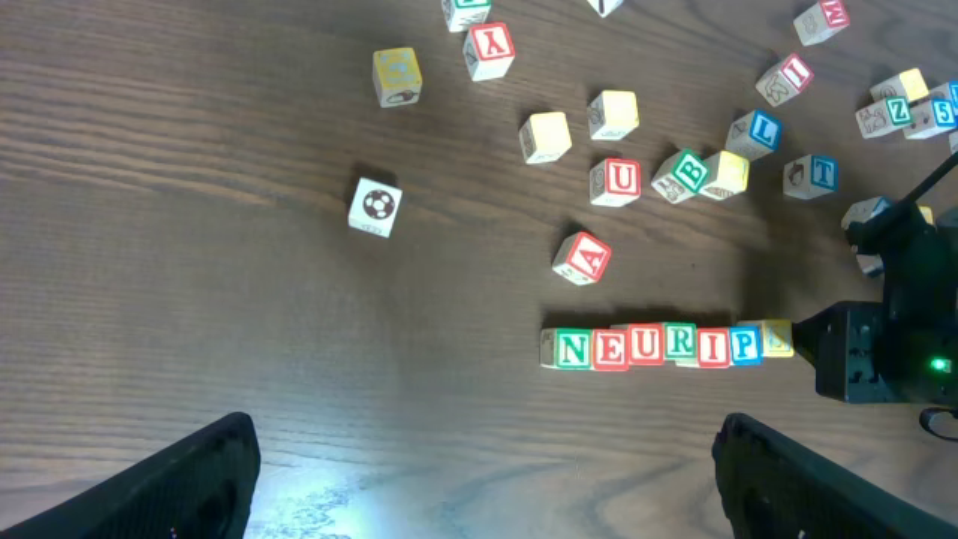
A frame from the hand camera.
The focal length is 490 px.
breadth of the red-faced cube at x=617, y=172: 1.5 in.
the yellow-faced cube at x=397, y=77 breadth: 1.3 in.
